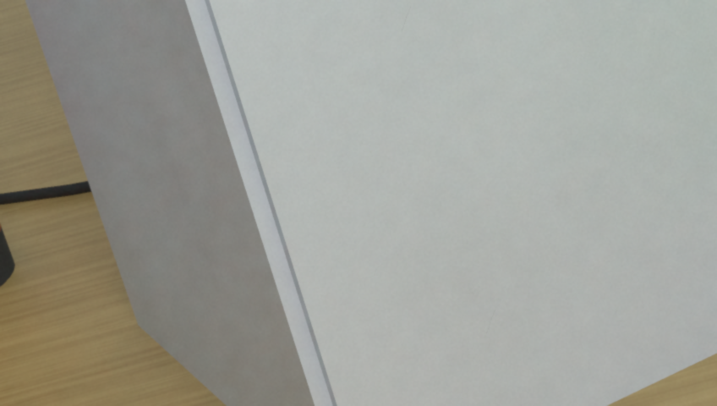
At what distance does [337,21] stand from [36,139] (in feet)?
1.43

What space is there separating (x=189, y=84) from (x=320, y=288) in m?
0.05

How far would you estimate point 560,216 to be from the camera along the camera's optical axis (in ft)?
1.56

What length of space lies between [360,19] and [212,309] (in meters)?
0.11

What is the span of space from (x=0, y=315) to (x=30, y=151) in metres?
0.18

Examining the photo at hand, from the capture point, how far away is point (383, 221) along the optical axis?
0.46 meters

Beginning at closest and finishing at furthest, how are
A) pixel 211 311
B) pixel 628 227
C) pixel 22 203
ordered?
pixel 628 227, pixel 211 311, pixel 22 203

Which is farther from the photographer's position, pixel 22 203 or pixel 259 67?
pixel 22 203

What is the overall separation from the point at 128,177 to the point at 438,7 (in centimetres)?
13.7

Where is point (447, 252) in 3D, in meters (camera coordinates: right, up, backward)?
(0.021, -0.011, -0.466)

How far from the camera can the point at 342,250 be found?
455 millimetres

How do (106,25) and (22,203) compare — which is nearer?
(106,25)

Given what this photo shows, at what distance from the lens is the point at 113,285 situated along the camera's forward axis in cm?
66.6

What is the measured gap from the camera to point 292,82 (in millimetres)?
441

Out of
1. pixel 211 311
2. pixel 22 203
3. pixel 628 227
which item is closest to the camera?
pixel 628 227

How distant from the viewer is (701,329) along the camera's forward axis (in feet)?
1.64

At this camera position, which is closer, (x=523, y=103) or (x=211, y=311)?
(x=523, y=103)

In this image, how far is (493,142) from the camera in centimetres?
46.4

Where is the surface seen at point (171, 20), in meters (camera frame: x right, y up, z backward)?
(-0.042, 0.040, -0.449)

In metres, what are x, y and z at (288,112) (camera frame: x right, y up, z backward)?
(-0.015, 0.020, -0.443)

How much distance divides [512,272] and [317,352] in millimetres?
50

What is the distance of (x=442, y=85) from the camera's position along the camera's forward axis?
0.46 m

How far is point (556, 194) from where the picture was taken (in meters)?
0.47
